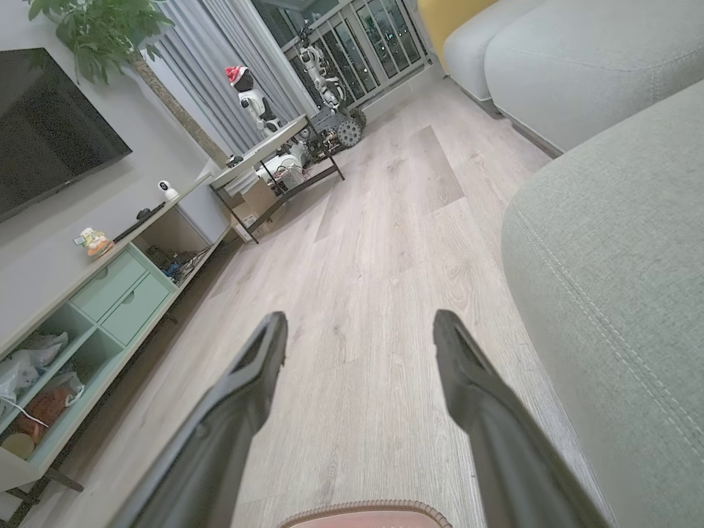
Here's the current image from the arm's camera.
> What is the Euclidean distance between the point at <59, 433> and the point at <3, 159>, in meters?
~1.331 meters
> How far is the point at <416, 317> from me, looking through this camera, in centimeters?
~94.9 centimeters
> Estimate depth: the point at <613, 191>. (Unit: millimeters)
~348 millimeters
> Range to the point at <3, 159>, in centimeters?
~170.8 centimeters
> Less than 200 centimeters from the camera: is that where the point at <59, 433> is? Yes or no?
yes
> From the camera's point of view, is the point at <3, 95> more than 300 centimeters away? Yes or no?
no
